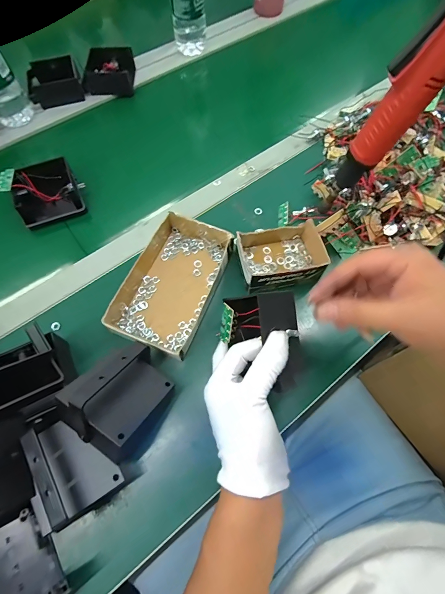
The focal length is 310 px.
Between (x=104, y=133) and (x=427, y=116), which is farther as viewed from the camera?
(x=104, y=133)

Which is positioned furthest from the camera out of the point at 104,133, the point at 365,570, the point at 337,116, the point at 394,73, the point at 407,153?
the point at 104,133

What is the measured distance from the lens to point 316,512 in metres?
0.422

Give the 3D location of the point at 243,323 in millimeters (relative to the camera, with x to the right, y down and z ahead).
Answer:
(24, 30, 352)

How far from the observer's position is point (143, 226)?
461 mm

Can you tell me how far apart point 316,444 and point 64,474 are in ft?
1.181

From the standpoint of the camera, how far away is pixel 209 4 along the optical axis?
104.3cm

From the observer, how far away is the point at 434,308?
0.239 meters

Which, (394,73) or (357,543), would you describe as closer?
(394,73)

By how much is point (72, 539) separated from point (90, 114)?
0.680 meters

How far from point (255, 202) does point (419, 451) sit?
1.566ft

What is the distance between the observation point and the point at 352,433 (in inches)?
19.64

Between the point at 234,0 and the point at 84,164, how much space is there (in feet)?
2.906

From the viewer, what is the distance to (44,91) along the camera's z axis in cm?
54.9

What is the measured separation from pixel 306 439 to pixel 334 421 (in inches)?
2.34

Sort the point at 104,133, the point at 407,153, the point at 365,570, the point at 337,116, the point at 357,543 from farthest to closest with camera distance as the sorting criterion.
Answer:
the point at 104,133 → the point at 337,116 → the point at 407,153 → the point at 357,543 → the point at 365,570

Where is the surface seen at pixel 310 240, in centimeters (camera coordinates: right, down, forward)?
(11.9, -7.6, 41.3)

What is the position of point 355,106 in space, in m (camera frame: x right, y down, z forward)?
(0.226, -0.322, 0.519)

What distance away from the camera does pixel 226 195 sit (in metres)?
0.474

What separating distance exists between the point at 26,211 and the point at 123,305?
0.220 m

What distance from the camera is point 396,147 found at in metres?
0.466

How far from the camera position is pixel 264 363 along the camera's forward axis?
0.267 metres

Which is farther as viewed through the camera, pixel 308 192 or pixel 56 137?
pixel 56 137
